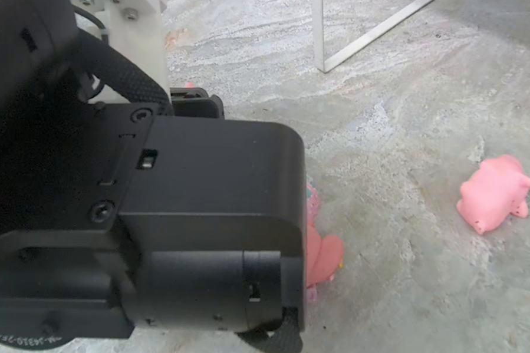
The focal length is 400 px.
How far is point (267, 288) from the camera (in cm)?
12.0
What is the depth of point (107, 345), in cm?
22.1
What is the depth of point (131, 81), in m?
0.151
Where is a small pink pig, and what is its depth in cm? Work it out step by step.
Pixel: (492, 194)
Opposite edges: (469, 224), (522, 170)
Apparent span = √((522 − 469)² + (224 − 170)²) = 76 px
Actual span ≈ 4.1 cm
Depth = focal length × actual span ÷ apparent span = 400 × 4.1 ÷ 76 = 21.6 cm
